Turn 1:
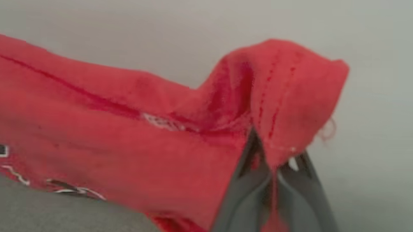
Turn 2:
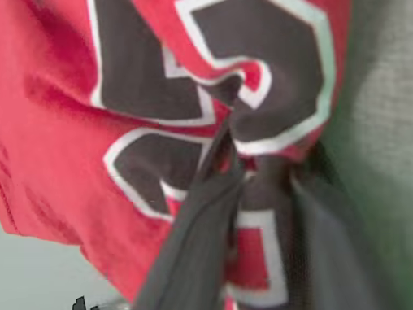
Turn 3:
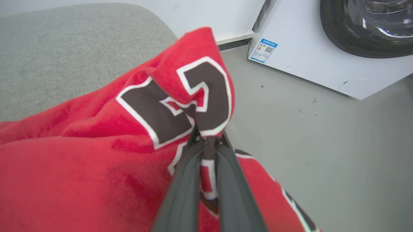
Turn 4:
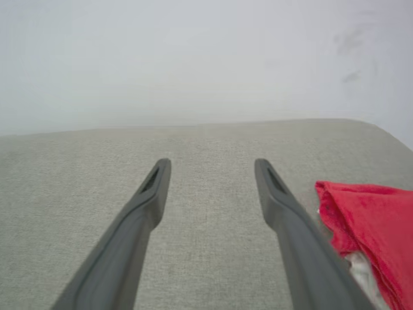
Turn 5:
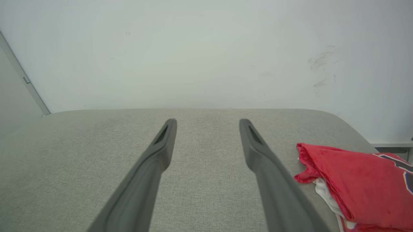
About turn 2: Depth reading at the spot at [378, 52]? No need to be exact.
3 inches
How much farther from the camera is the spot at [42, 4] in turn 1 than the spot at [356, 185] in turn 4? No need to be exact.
4 inches
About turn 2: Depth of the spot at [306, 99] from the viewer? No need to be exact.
3 inches
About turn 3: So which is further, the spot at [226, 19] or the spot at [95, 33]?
the spot at [226, 19]
